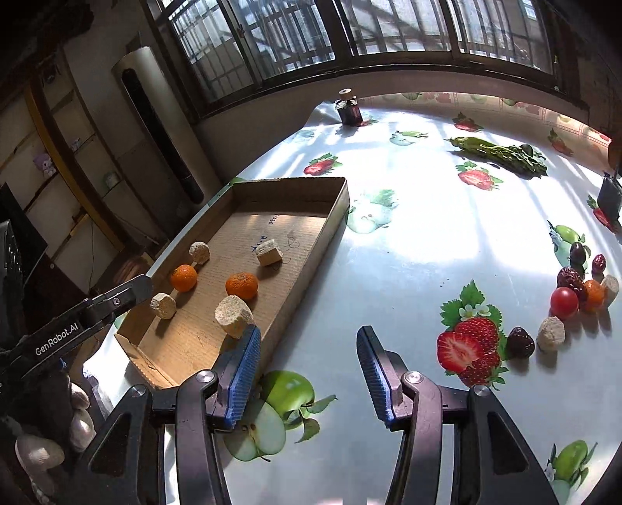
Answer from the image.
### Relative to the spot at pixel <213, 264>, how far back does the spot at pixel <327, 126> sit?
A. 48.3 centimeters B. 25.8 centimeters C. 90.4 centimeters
B

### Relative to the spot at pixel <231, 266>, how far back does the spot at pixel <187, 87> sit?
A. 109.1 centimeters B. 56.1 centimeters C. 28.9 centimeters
A

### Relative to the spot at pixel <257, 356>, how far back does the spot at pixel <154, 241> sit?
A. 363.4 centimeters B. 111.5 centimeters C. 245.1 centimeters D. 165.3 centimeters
D

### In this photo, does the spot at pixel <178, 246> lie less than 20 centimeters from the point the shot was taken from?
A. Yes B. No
B

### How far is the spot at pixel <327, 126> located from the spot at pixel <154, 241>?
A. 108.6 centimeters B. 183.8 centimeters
B

